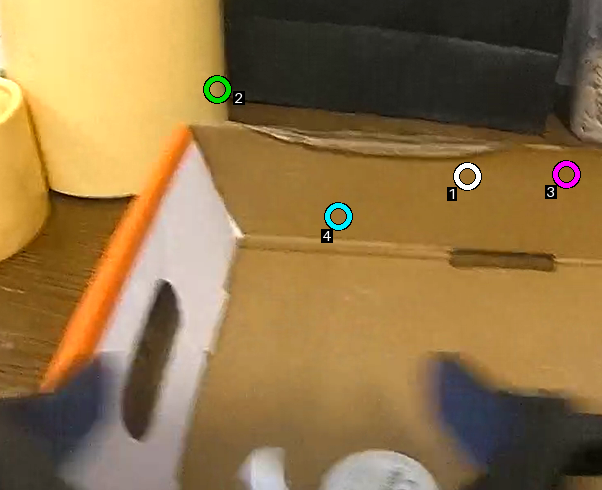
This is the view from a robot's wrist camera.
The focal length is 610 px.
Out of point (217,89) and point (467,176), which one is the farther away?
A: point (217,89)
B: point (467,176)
A
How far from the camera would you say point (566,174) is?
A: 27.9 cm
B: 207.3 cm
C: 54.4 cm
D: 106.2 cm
A
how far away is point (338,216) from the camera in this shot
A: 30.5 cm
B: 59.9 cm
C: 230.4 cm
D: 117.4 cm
A
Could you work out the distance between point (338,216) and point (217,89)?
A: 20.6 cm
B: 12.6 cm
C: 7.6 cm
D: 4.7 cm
B
